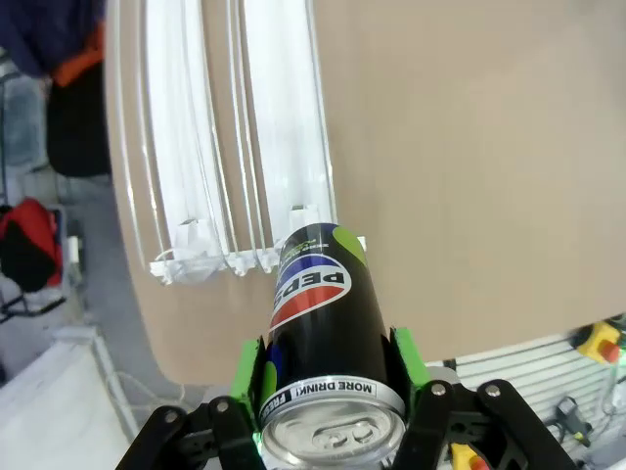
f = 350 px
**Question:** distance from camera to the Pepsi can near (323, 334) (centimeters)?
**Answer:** About 12.3 centimetres from the camera.

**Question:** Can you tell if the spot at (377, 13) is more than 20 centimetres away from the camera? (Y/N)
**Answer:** Y.

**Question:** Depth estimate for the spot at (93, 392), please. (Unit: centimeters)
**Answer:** Depth: 133.3 centimetres.

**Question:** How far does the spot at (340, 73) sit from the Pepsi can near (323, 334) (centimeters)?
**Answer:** Close to 30.8 centimetres.

